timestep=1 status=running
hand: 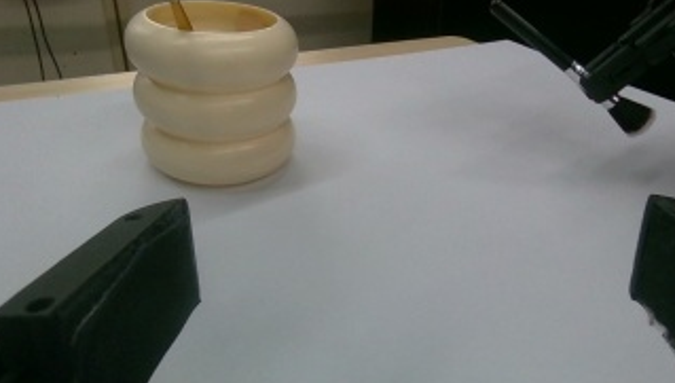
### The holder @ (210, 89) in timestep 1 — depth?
Roughly 0.265m.

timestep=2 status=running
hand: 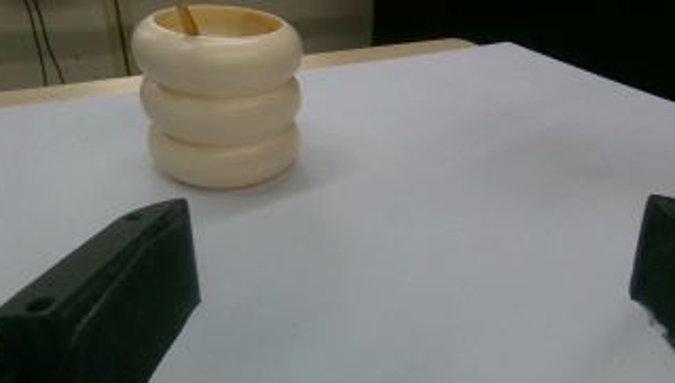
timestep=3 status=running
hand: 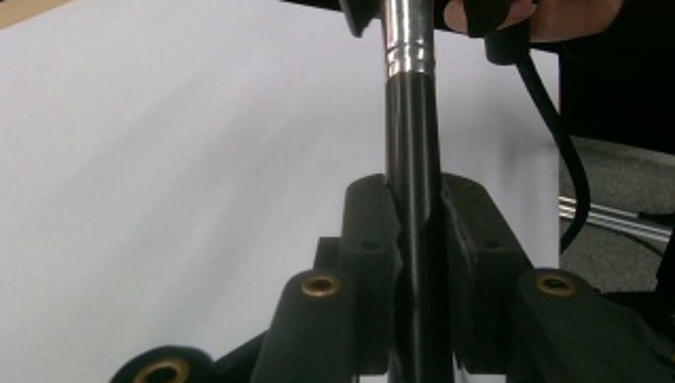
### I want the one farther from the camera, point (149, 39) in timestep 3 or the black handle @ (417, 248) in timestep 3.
Point (149, 39) in timestep 3.

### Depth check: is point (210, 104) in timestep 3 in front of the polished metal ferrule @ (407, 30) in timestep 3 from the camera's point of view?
No.

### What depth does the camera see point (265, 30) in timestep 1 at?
Roughly 0.274m.

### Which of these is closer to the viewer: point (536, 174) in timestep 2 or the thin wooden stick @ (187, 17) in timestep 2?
The thin wooden stick @ (187, 17) in timestep 2.

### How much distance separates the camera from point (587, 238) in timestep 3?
Roughly 1.097m.

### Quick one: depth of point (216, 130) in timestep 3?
Roughly 0.334m.

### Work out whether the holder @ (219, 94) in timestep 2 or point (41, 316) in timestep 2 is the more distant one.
The holder @ (219, 94) in timestep 2.

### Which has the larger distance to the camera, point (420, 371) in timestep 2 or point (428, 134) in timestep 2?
Point (428, 134) in timestep 2.

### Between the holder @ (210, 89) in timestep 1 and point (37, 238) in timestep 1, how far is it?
Roughly 0.122m.

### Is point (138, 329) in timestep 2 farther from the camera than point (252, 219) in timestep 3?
No.

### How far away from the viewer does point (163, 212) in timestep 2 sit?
Roughly 0.081m.

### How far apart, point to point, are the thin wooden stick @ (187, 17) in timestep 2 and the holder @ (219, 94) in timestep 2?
Roughly 0.043m.

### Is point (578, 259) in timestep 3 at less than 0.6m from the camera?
No.

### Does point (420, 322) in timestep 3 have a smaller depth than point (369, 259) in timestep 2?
Yes.

